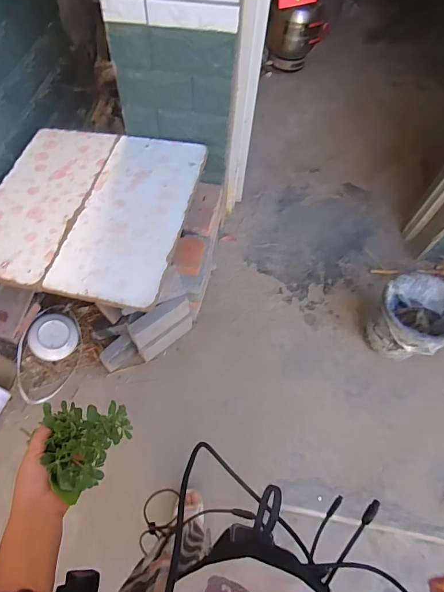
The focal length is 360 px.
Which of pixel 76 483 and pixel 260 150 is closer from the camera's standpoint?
pixel 76 483

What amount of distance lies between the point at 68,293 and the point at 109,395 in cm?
48.9

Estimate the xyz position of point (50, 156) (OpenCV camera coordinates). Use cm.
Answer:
(-63.3, -51.3, 126.7)

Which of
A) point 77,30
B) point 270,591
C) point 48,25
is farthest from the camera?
point 77,30

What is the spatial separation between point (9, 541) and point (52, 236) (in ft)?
2.961

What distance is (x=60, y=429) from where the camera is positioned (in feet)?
1.437

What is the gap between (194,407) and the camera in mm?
1367

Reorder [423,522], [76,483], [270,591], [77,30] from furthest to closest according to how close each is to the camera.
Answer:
[77,30] → [423,522] → [76,483] → [270,591]

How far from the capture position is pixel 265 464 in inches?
51.05

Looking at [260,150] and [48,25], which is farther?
[260,150]

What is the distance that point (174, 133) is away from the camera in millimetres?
1297

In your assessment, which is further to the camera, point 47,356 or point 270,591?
point 47,356

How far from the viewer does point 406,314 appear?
1.387 meters

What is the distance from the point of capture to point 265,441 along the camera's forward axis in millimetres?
1326

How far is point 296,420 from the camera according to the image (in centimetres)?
134.3

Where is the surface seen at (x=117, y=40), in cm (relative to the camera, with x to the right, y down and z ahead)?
(-31.5, -76.8, 104.6)

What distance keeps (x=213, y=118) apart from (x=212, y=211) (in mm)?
324

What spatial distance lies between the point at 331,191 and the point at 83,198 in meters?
1.311

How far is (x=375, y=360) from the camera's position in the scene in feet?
4.744

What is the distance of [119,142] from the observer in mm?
1299

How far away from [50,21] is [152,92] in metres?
0.665

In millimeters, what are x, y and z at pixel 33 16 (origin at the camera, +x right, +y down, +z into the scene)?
(-712, -1051, 1286)

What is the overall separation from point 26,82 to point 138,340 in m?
1.064
